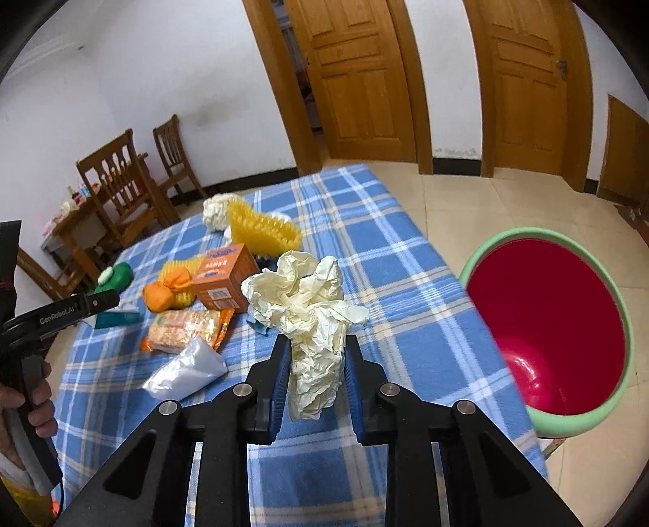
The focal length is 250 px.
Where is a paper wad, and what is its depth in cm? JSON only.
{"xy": [312, 320], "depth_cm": 10.9}
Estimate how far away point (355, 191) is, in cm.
33.6
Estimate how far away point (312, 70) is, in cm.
147.5
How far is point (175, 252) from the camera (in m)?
0.355
